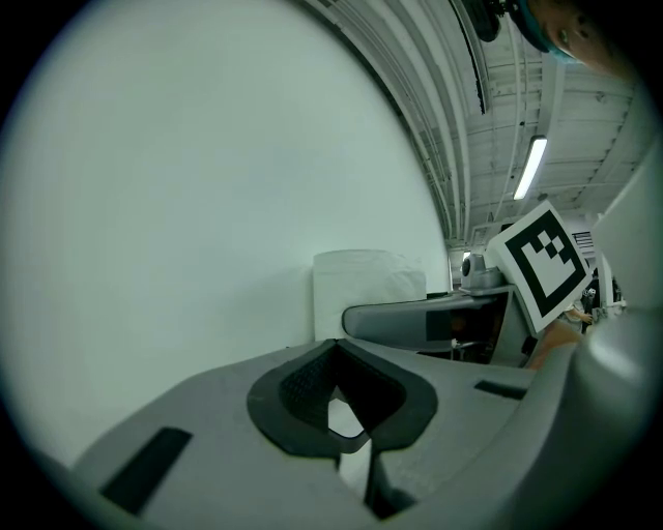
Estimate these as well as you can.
* **measured depth of point x=228, y=305:** 11.7 centimetres
* **measured depth of the roll at x=365, y=290:** 12.5 centimetres
* **point x=317, y=227 or point x=454, y=232 in front:** point x=317, y=227
